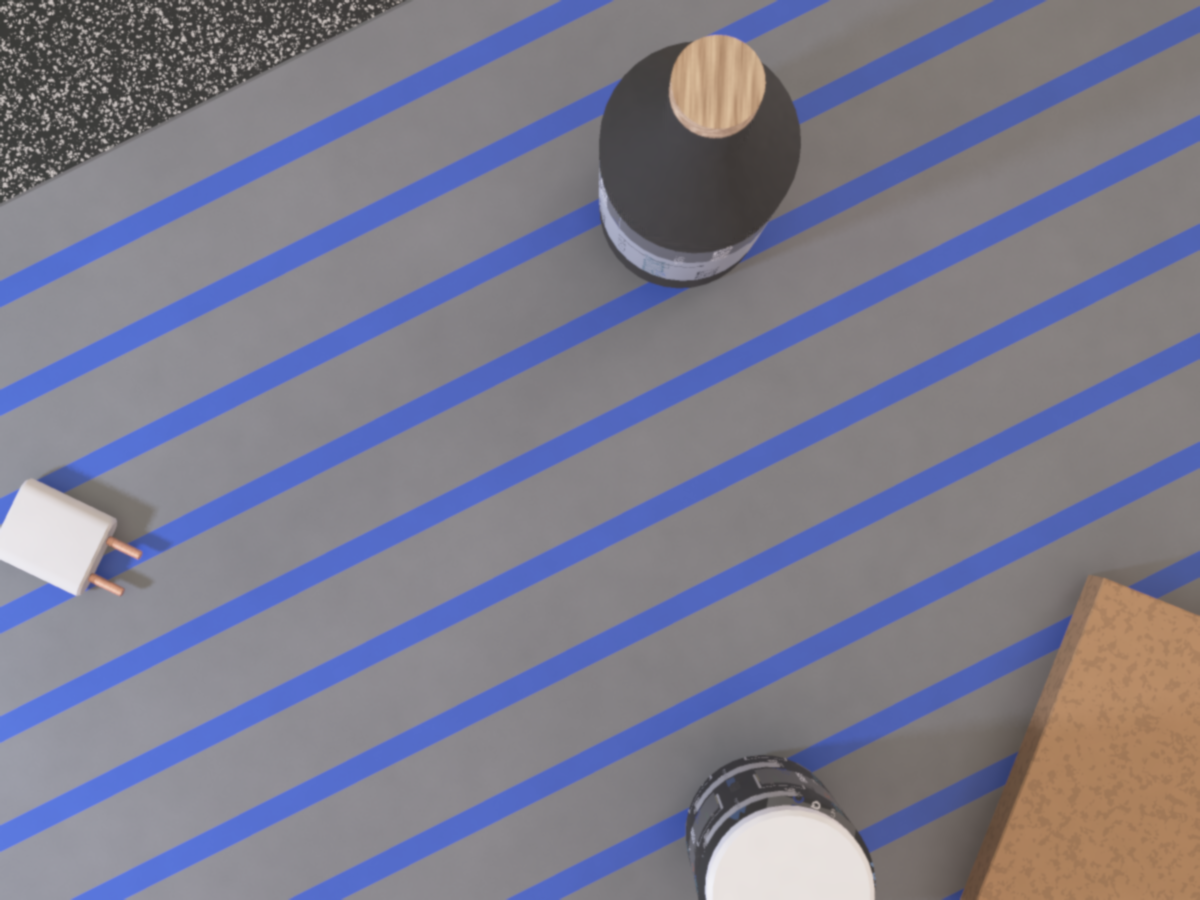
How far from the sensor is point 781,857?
792 millimetres

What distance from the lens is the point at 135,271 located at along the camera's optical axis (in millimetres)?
939

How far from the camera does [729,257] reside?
0.839 metres

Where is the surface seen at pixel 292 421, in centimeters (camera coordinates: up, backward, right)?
(1.3, -93.8, -14.4)

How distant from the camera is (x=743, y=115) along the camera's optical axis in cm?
63.8

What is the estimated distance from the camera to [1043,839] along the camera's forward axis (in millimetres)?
906

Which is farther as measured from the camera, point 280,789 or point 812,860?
point 280,789

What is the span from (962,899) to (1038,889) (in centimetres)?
4.0

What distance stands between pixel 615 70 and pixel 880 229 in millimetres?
145

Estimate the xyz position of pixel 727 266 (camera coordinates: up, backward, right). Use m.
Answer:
(0.081, -0.886, 0.056)

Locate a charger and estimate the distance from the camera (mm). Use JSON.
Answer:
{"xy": [59, 538], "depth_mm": 923}

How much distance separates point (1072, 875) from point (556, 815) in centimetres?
23.7

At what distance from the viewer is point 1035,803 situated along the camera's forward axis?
0.906 metres

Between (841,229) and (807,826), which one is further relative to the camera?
(841,229)

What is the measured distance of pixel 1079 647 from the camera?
2.975 ft

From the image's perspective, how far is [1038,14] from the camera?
940 mm

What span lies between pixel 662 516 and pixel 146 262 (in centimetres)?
26.9

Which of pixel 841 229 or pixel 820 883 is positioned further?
pixel 841 229
